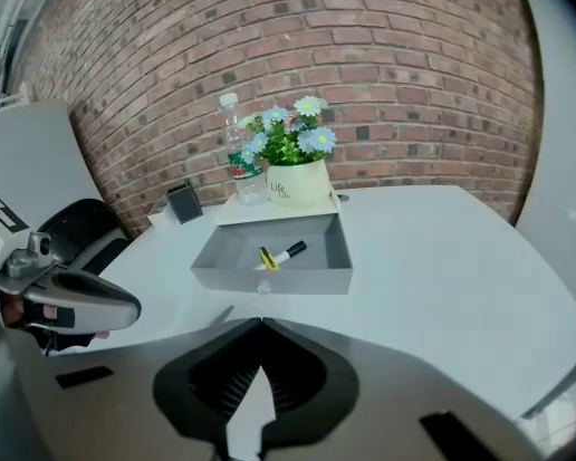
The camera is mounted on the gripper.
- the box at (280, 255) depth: 11.4 inches
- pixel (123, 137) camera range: 17.8 inches
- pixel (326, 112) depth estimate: 17.4 inches
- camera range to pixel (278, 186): 12.3 inches
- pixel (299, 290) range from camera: 9.3 inches
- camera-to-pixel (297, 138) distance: 9.9 inches
